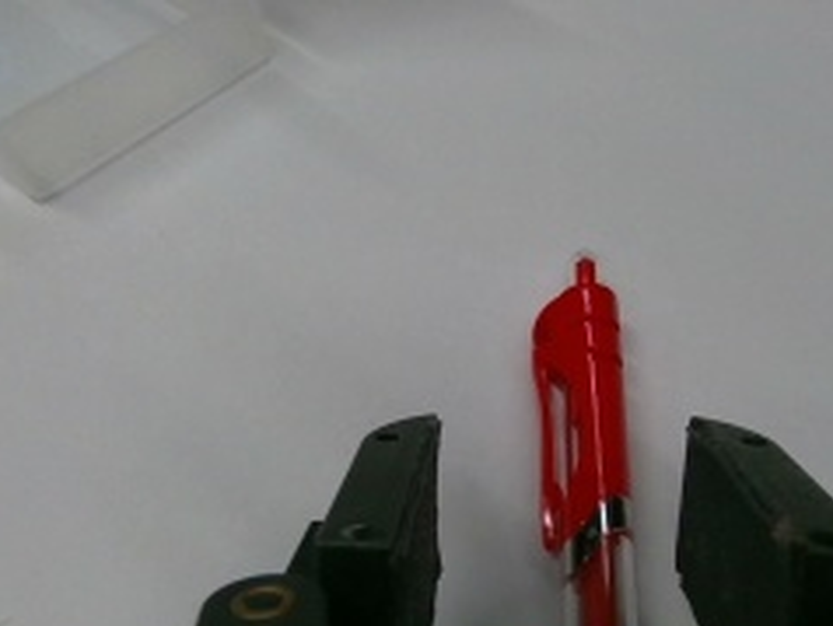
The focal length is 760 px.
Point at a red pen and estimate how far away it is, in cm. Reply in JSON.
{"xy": [575, 330], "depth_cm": 13.4}
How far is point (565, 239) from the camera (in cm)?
15.8
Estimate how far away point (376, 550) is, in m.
0.07
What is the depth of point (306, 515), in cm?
12.6
